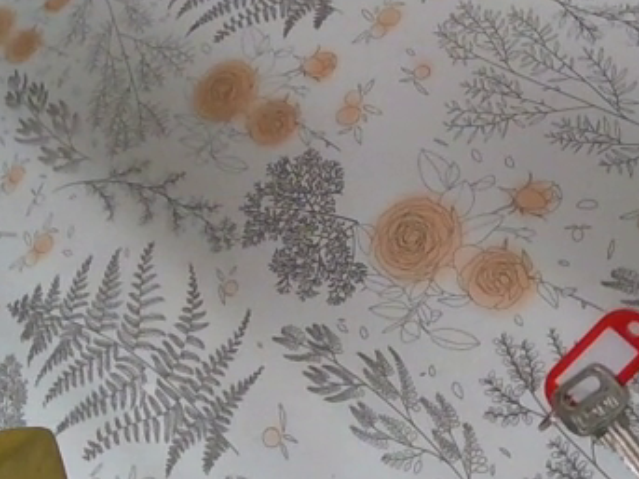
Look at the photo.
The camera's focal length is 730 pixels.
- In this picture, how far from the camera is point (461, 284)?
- 30.7 cm
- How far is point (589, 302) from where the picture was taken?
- 28.3 cm
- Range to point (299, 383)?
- 31.9 cm
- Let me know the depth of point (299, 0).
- 40.7 cm
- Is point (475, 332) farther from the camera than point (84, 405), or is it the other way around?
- point (84, 405)
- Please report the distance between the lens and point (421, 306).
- 31.0 cm
